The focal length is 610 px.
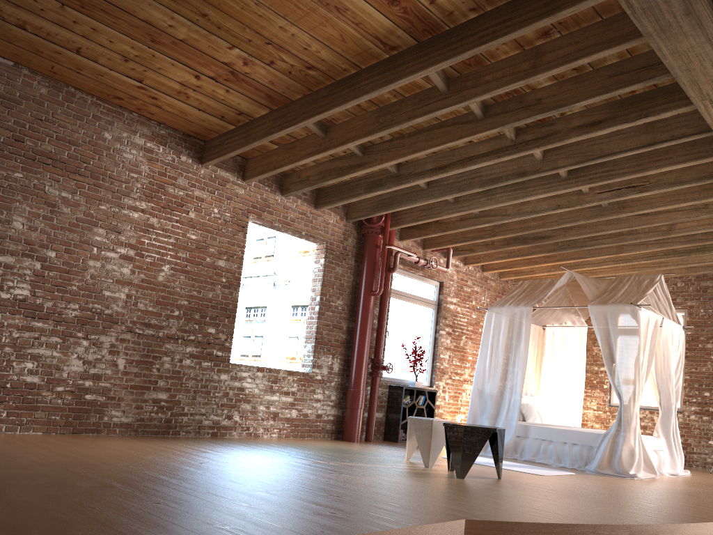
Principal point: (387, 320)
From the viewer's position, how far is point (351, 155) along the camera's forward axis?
7115mm

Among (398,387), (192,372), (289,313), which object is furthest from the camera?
(289,313)

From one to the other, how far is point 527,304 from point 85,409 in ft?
18.8

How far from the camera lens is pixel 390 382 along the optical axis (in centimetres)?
947

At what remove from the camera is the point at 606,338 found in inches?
310

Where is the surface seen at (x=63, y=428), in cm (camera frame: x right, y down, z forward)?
(-314, 104, 597)

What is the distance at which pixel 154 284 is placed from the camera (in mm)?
6662

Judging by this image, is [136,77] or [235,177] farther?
[235,177]

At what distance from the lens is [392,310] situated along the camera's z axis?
9646mm

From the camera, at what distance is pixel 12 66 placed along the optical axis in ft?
18.6

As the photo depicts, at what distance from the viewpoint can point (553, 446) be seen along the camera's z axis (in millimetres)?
8008

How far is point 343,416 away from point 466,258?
3.87 m

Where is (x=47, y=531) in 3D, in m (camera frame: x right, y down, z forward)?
(-1.40, 0.87, 2.54)

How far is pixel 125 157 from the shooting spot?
6426mm

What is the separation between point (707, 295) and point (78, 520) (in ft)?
33.8

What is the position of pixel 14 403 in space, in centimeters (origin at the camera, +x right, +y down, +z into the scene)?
(-343, 76, 566)

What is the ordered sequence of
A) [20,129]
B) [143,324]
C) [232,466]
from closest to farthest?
[232,466]
[20,129]
[143,324]

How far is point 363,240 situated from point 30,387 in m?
4.80

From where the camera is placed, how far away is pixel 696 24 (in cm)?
376

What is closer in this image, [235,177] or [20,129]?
[20,129]

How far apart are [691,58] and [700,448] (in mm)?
7782

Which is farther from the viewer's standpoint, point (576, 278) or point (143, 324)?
point (576, 278)

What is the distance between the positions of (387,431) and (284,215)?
3.59 m
